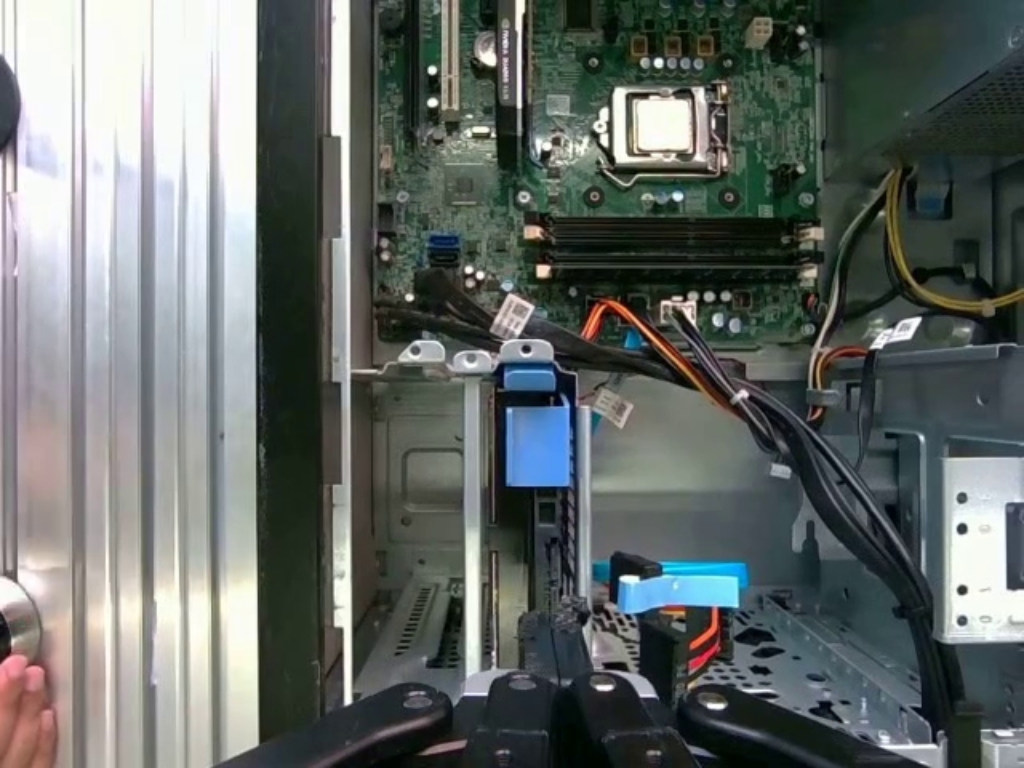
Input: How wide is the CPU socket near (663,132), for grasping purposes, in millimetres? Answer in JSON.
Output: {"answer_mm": 49}
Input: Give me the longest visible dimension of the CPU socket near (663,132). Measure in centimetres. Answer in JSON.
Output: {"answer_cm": 7.1}
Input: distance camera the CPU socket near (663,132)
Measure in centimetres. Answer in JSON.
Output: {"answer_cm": 34.4}
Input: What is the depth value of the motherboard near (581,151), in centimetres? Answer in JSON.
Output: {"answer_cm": 34.8}
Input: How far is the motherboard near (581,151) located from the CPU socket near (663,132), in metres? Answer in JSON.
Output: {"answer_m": 0.045}
